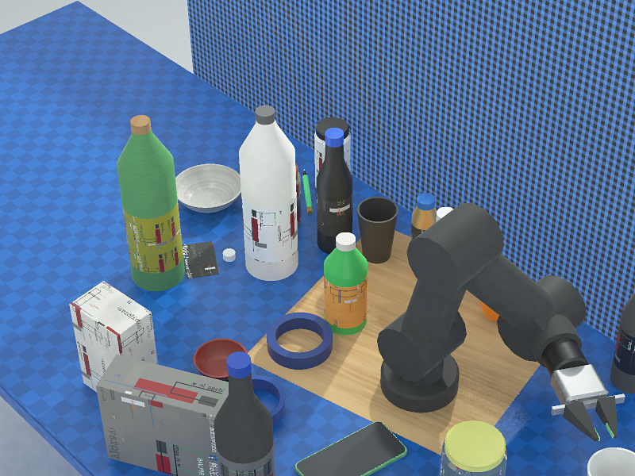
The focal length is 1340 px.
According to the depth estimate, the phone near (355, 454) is 1.92 m from the camera.
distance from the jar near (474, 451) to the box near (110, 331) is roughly 0.53 m
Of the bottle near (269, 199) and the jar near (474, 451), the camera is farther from the bottle.
